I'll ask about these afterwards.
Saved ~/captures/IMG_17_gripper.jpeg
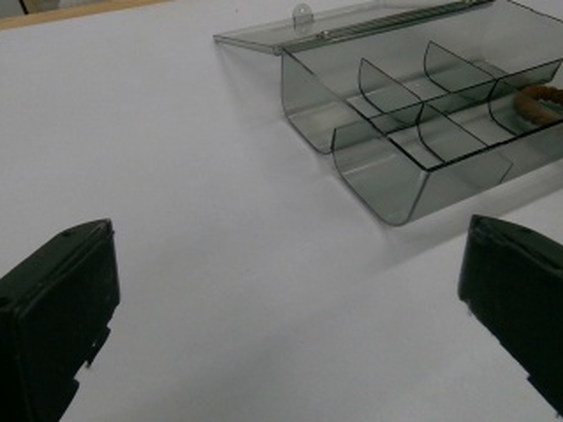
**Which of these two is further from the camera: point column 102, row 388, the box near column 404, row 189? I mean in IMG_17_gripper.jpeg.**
box near column 404, row 189

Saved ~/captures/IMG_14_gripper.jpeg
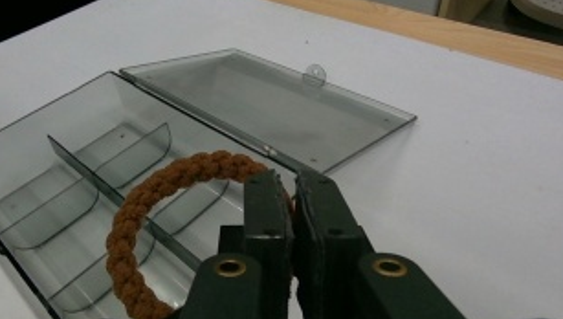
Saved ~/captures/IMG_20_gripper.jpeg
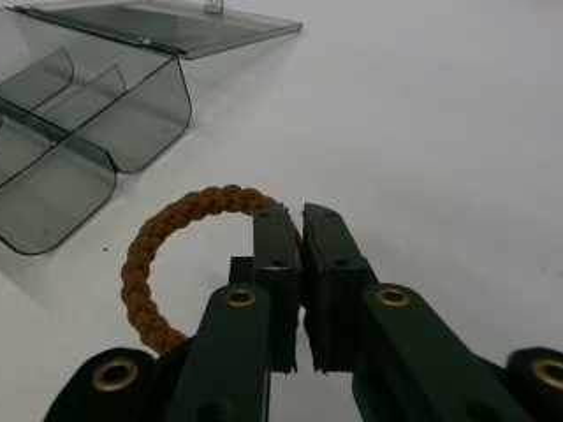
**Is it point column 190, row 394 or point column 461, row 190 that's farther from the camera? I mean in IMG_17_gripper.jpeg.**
point column 461, row 190

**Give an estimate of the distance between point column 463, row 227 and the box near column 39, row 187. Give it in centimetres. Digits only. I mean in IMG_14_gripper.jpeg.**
26.7

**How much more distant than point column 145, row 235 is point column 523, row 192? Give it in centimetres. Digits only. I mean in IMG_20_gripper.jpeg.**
8.8

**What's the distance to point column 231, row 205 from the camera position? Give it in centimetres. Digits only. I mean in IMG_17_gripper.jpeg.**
20.1

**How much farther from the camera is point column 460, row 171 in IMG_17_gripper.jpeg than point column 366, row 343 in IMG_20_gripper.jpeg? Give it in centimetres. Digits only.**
10.3

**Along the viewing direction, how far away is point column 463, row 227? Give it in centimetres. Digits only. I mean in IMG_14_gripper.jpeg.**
22.4

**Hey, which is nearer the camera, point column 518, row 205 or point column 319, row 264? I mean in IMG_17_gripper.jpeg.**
point column 319, row 264

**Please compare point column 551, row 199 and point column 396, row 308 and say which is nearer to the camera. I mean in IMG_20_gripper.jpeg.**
point column 396, row 308

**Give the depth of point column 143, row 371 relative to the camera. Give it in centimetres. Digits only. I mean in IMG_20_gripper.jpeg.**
5.4

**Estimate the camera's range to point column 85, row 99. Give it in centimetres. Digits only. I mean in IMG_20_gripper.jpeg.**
25.2

